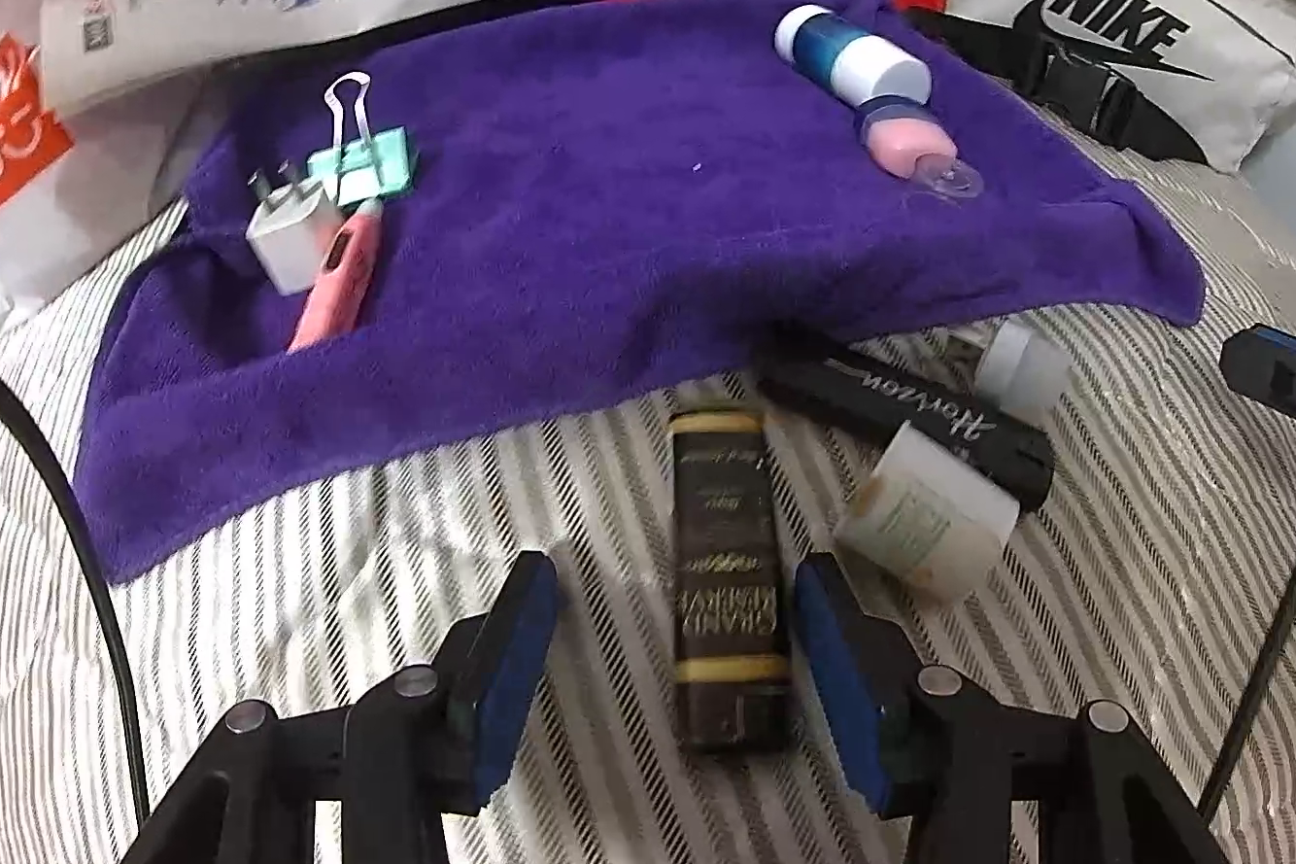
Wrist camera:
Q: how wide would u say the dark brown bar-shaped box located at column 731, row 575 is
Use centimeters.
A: 2.2 cm
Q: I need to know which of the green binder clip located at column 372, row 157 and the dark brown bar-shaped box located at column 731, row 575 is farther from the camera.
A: The green binder clip
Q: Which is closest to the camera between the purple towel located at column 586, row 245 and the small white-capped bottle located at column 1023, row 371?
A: The small white-capped bottle
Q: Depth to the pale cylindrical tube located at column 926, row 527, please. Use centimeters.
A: 10.4 cm
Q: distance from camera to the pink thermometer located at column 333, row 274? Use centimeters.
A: 15.4 cm
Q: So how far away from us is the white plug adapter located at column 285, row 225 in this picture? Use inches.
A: 6.0 in
